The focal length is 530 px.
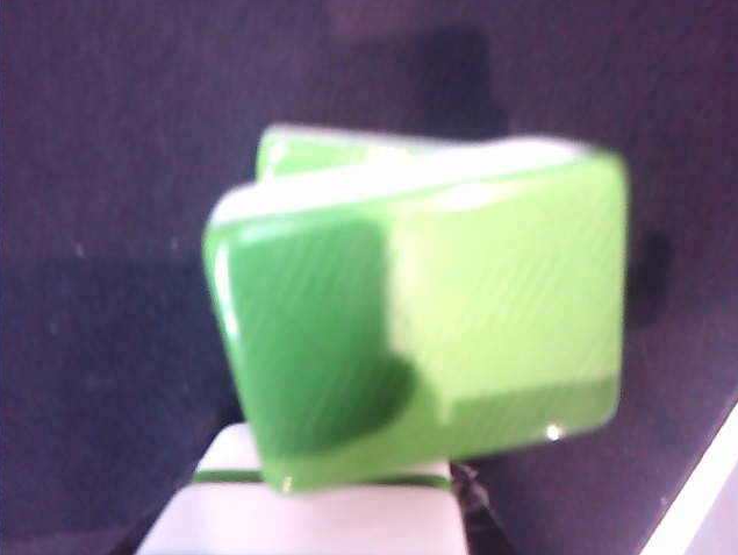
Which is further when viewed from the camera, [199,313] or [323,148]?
[199,313]

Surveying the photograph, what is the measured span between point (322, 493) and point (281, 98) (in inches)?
2.45

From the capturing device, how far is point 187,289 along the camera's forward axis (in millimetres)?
97

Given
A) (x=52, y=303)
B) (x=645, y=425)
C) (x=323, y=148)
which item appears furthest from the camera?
(x=645, y=425)

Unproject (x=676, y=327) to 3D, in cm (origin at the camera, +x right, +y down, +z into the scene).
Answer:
(6.9, 1.1, 11.8)

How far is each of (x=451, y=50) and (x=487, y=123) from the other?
0.014 meters

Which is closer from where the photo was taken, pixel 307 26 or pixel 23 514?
pixel 307 26

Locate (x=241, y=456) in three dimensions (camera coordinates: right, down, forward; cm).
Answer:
(-2.0, 2.9, 8.5)

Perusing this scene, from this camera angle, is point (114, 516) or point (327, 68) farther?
point (114, 516)

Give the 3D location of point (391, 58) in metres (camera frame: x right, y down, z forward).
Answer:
(0.004, -0.037, 0.089)

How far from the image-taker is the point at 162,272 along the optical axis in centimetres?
9.6

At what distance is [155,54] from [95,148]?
0.018 m

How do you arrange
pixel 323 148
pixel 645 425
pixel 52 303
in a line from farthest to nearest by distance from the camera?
pixel 645 425, pixel 52 303, pixel 323 148

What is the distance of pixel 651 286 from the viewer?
0.113 m

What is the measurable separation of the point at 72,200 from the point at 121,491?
0.198 ft

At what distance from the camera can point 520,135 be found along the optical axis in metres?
0.097

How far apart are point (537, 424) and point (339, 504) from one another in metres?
0.029

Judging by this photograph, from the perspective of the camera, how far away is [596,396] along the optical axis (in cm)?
6.1

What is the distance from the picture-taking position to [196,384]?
104 millimetres

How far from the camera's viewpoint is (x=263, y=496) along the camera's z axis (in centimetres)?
7.4

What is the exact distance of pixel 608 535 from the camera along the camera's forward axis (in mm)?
136

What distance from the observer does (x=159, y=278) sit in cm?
9.6
